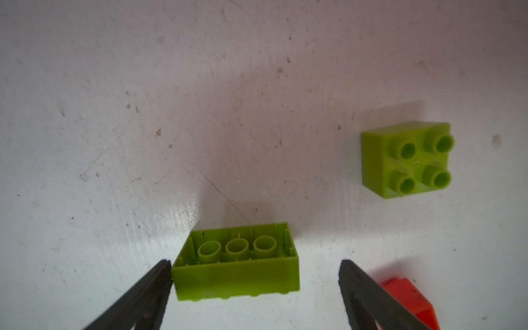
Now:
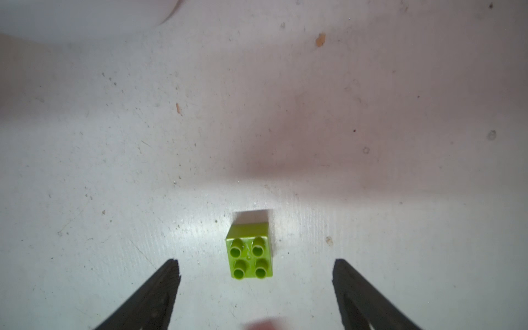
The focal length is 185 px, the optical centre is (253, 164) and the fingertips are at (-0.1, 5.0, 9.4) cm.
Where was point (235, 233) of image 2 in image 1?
[388, 131]
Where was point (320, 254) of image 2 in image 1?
[481, 162]
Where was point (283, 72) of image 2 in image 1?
out of view
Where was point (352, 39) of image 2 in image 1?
out of view
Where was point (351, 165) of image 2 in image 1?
out of view
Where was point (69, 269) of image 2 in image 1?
[102, 232]
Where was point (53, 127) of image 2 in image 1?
out of view
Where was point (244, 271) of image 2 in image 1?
[416, 180]
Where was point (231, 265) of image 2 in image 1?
[395, 174]
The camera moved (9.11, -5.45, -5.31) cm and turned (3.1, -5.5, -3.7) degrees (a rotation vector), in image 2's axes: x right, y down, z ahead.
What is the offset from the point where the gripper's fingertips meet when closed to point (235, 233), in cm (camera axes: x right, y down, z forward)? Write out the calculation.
Match in image 1: (388, 131)
Lens distortion: small
Without the rotation = (388, 131) rotated by (-3.1, 5.5, 3.7) degrees = (418, 149)
Disparity in x = 418 - 235 = 183 px
Pixels from centre = 418 - 253 = 165 px
Depth = (focal length × move right - pixels from centre × move ahead) / disparity = (185 × 9.11 - 165 × (-5.31)) / 183 = (1685.35 - (-876.15)) / 183 = 2561.5 / 183 = 14.0 cm
Right of the camera ≈ -1.4 cm
Down from the camera ≈ 4.9 cm
From the fingertips = (right, down, depth) - fingertips = (-1.4, 4.9, 14.0) - (-0.1, 5.0, 9.4) = (-1.3, -0.1, 4.6) cm
Between the fingers? no
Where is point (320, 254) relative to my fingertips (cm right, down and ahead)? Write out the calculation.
Match in image 1: (481, 162)
Lens distortion: small
Without the rotation = (481, 162) rotated by (-3.1, 5.5, 3.7) degrees = (532, 190)
Disparity in x = 532 - 320 = 212 px
Pixels from centre = 532 - 253 = 279 px
Depth = (focal length × move right - pixels from centre × move ahead) / disparity = (185 × 9.11 - 279 × (-5.31)) / 212 = (1685.35 - (-1481.49)) / 212 = 3166.84 / 212 = 14.9 cm
Right of the camera ≈ 5.4 cm
Down from the camera ≈ 6.9 cm
From the fingertips = (right, down, depth) - fingertips = (5.4, 6.9, 14.9) - (-0.1, 5.0, 9.4) = (5.5, 1.9, 5.5) cm
Between the fingers? no
